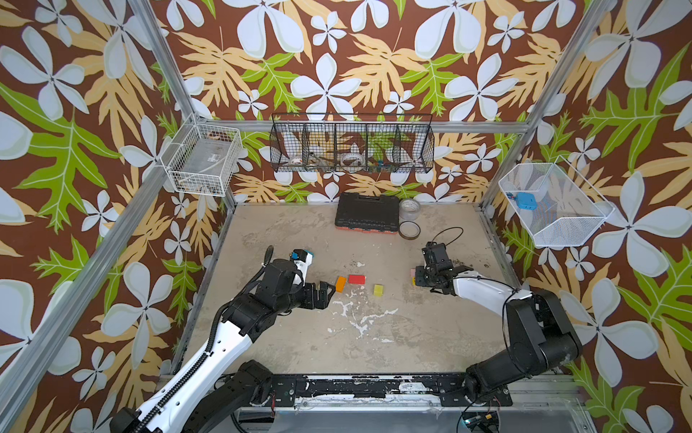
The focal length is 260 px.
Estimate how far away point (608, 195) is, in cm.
66.4
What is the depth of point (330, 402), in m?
0.74
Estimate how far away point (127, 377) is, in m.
0.66
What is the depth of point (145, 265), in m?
0.72
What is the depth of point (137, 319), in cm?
69.2
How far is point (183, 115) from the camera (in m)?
0.90
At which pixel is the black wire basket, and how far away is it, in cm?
(314, 142), 99.1 cm
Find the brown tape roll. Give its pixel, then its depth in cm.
(408, 230), 112.0 cm
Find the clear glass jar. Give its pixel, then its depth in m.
(408, 209), 1.202 m
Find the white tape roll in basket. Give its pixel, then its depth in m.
(349, 158), 0.998 m
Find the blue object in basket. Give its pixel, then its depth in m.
(526, 200), 0.873 m
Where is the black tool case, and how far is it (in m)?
(355, 211), 1.149 m
